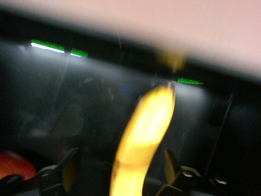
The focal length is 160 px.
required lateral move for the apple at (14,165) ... left
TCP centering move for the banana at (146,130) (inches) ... right 0.9, up 1.4
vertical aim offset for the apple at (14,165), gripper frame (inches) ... down 0.2
